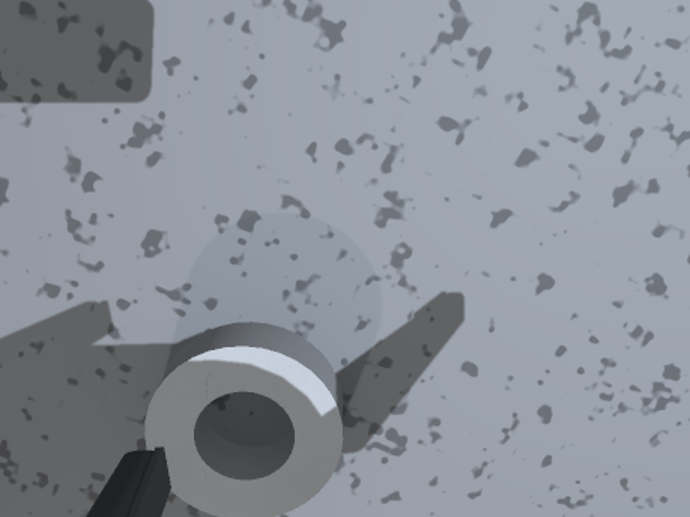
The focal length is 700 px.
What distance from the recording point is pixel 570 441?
24.9 centimetres

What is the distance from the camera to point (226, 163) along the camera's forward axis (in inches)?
8.59

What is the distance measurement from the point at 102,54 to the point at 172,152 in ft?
0.112

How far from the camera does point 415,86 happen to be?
0.693 feet

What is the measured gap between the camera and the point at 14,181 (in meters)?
0.219

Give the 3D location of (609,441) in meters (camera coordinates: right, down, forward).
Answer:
(0.094, 0.065, 0.249)

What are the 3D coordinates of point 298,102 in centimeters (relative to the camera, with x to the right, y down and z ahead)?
(-1.4, -4.7, 21.3)

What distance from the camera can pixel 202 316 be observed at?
234 millimetres

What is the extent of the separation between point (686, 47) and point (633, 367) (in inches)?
4.20

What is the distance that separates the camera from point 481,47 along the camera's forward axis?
20.8 cm

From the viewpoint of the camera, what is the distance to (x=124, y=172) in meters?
0.219

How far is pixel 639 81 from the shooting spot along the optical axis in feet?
0.692

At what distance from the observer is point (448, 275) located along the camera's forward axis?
0.754ft

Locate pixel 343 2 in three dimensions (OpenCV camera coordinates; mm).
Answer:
(0, -75, 204)

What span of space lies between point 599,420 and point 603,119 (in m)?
0.106
